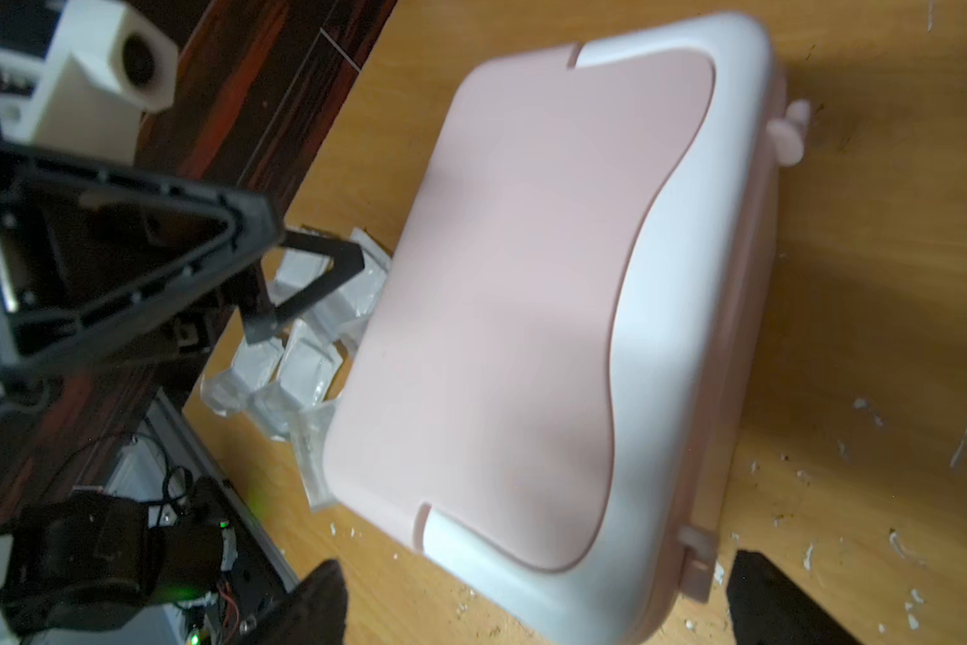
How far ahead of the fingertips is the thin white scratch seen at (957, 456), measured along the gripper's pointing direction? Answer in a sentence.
Along the gripper's pointing direction, the thin white scratch seen at (957, 456) lies ahead of the fingertips by 0.098 m.

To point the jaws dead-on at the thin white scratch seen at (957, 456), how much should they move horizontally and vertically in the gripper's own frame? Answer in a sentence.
In the gripper's own frame, pointing the fingers straight at the thin white scratch seen at (957, 456) calls for a shift of 0.202 m right and 0.052 m down.

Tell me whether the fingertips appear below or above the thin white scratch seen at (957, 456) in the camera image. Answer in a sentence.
The fingertips appear below the thin white scratch seen at (957, 456) in the camera image.

